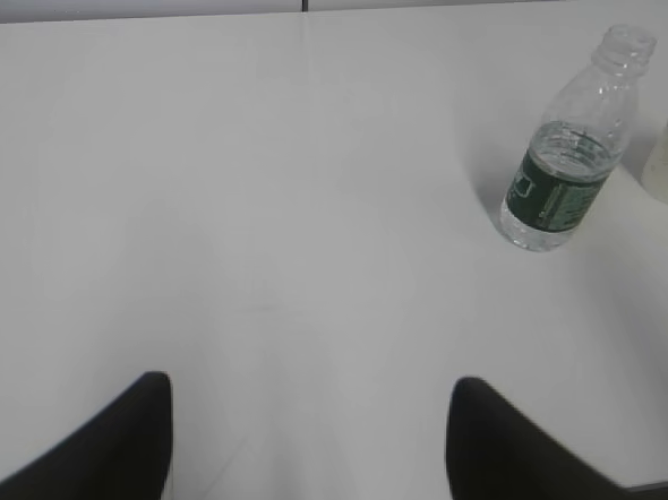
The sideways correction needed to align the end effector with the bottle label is 17.0 cm to the right.
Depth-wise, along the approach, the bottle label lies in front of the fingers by 28.7 cm.
